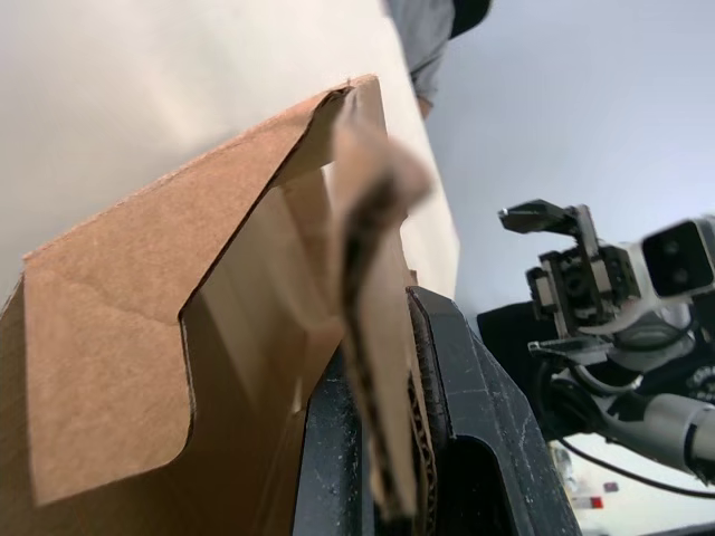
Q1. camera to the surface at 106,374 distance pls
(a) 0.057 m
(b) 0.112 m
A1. (a)

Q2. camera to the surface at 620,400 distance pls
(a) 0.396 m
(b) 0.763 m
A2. (a)

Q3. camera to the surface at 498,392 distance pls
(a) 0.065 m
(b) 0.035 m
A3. (a)

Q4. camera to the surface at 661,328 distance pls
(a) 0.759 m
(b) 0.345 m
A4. (b)

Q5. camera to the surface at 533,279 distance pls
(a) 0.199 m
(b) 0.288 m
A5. (b)

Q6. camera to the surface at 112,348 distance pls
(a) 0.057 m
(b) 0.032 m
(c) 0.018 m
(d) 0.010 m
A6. (a)

